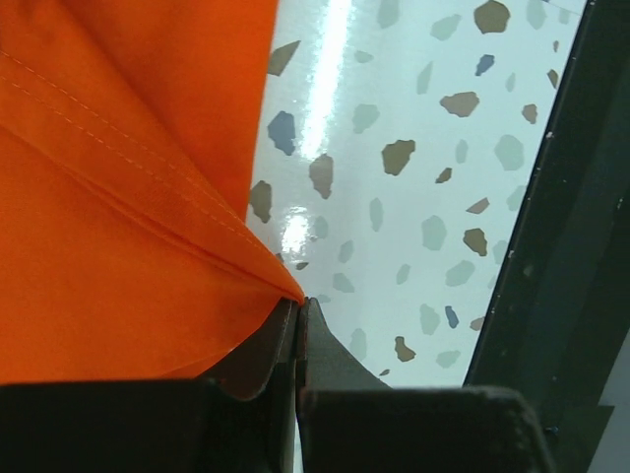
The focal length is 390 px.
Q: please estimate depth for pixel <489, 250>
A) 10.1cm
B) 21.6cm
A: B
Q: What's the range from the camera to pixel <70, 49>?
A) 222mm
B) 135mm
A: B
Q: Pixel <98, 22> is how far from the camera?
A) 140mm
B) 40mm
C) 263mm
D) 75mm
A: A
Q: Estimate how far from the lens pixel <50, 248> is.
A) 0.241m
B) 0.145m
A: B
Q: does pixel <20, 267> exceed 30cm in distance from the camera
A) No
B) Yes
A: A
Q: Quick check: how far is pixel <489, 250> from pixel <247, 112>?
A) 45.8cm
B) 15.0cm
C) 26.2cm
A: B
